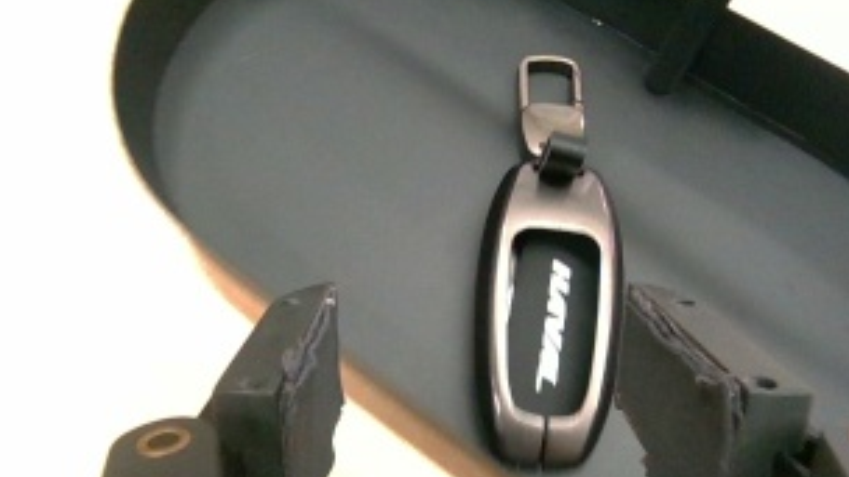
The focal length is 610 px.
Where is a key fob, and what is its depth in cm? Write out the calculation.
Pixel: (551, 271)
Endpoints: (550, 177), (550, 464)
Size in pixels = 464 − 177 = 287 px
Physical size ≈ 8.3 cm
Distance from the camera = focal length × physical size ÷ size in pixels = 610 × 8.3 ÷ 287 = 17.6 cm
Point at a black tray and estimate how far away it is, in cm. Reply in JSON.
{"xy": [314, 82], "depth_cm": 21.1}
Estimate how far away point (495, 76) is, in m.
0.21
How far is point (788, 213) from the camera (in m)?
0.20
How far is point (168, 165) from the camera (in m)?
0.20
